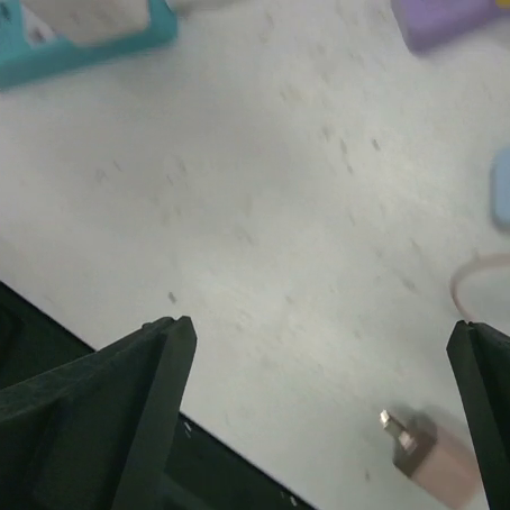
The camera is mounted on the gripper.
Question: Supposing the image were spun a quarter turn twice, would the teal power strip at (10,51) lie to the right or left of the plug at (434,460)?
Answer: right

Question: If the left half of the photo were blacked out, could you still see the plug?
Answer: yes

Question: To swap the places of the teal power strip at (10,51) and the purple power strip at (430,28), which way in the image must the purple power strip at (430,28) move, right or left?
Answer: left

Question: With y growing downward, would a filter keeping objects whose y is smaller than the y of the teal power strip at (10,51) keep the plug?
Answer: no

